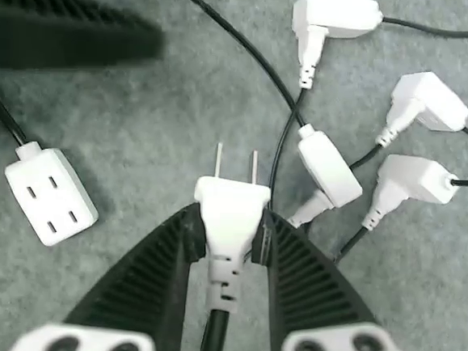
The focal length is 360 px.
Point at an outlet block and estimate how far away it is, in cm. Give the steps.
Pixel: (51, 196)
Endpoints: (22, 145), (73, 235)
Apparent span = √((73 - 22)² + (235 - 145)²) = 103 px
Real span ≈ 5.8 cm
Depth = focal length × real span / apparent span = 360 × 5.8 / 103 = 20.3 cm
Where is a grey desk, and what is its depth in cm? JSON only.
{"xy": [133, 112], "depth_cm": 22.8}
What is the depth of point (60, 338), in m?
0.07
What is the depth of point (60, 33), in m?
0.09
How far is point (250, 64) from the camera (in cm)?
24.4
